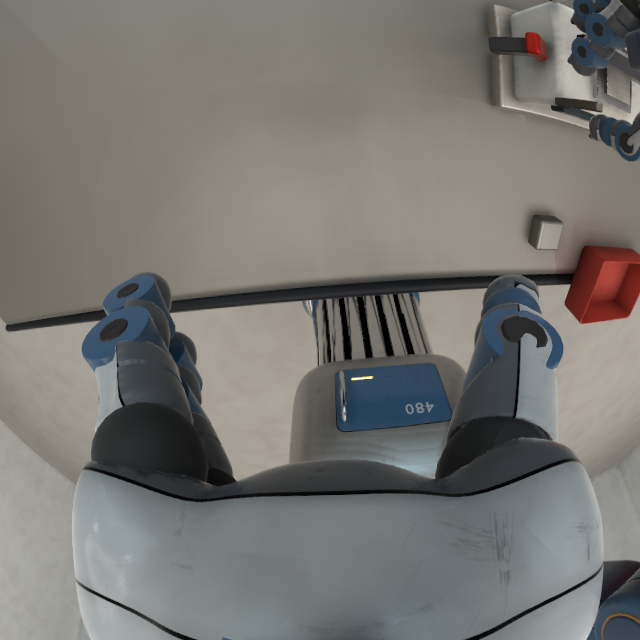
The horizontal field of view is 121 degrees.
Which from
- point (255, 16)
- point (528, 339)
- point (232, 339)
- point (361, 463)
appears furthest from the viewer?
point (232, 339)

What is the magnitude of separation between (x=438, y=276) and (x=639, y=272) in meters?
0.415

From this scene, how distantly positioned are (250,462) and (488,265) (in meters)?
2.739

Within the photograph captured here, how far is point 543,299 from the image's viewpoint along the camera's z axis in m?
1.410

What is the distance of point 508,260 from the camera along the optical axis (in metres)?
0.368

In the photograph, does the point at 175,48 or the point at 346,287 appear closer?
the point at 175,48

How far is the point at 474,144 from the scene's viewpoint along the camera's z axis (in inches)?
10.91

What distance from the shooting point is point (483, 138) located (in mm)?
271

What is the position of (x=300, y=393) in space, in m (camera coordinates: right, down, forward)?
(-0.035, 0.132, 0.531)

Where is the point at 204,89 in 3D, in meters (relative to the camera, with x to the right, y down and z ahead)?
(-0.125, -0.249, 0.244)

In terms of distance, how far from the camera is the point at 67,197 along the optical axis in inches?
11.94

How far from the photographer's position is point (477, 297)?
141.6 centimetres

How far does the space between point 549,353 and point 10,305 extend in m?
0.827

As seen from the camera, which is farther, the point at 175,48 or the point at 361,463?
the point at 175,48

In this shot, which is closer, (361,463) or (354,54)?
(361,463)

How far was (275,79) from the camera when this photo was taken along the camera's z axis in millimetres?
243

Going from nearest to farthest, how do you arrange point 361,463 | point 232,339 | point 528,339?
point 361,463
point 528,339
point 232,339

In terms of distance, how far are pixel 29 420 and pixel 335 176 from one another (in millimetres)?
4902

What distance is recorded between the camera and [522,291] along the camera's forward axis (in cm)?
9.0

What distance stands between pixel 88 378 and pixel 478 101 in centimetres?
271.3

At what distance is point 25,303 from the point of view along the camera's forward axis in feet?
1.367

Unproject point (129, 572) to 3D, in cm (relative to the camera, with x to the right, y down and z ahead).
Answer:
(-2.7, 3.5, 2.6)

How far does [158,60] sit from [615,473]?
30.343 feet
